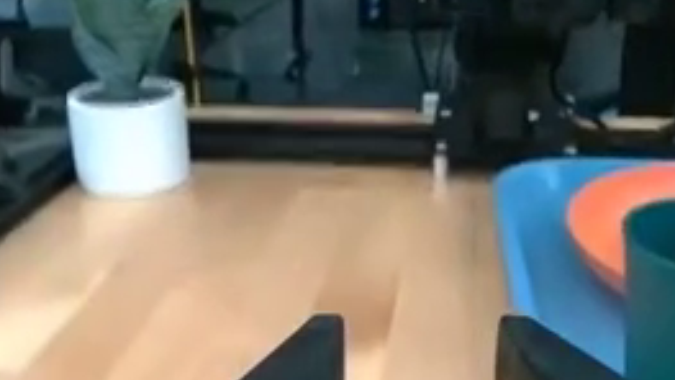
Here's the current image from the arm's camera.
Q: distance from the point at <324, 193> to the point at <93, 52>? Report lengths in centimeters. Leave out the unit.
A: 22.1
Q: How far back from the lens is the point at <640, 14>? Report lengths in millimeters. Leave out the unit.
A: 523
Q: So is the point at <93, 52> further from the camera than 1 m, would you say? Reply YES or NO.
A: NO
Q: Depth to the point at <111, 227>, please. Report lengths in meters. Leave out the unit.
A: 0.639
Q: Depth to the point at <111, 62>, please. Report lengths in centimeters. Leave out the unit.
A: 68.4
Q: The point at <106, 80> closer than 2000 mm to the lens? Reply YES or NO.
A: YES
